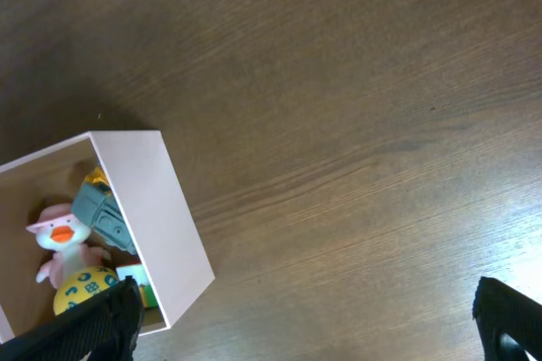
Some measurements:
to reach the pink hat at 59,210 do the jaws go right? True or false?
False.
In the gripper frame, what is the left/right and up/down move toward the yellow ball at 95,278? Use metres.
0.212 m left, 0.163 m down.
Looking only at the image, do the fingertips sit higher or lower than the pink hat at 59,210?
Lower.
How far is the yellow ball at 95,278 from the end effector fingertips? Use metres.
0.327 m.
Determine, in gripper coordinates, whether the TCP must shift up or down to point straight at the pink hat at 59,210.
Down.
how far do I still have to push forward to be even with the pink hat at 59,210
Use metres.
0.244 m.
